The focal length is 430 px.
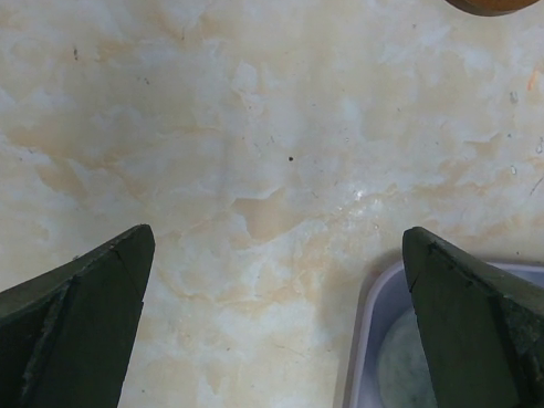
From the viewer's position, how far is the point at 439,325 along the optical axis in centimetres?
11.6

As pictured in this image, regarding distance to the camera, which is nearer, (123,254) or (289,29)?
(123,254)

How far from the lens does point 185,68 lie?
0.761 feet

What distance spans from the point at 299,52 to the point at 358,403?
0.217m

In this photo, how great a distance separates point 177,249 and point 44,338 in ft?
0.529

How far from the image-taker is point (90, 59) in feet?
0.729

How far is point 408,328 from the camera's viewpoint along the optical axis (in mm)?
237

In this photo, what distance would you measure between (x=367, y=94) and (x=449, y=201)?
87 millimetres

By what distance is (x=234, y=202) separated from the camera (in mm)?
247

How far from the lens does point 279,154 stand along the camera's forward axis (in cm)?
24.8

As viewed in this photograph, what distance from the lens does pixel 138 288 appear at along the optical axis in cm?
13.8

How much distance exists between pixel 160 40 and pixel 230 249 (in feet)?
0.399

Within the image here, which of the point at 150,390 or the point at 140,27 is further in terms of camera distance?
the point at 150,390

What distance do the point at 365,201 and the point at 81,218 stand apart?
0.162 metres

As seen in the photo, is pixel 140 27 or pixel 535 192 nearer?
pixel 140 27

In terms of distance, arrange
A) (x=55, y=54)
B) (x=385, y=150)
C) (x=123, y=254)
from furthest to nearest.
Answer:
1. (x=385, y=150)
2. (x=55, y=54)
3. (x=123, y=254)

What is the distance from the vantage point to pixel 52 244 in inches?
9.11

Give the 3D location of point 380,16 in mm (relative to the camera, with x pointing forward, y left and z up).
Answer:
(249, -64, 111)

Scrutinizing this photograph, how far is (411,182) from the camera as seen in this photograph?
0.267m

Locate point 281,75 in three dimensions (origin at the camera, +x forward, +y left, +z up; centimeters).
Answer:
(24.3, -0.5, 7.3)

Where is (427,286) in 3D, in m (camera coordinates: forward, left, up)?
(0.126, -0.045, -0.024)

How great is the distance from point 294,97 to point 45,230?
0.154 meters

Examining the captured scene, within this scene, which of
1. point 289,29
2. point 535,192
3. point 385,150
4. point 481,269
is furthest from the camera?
point 535,192
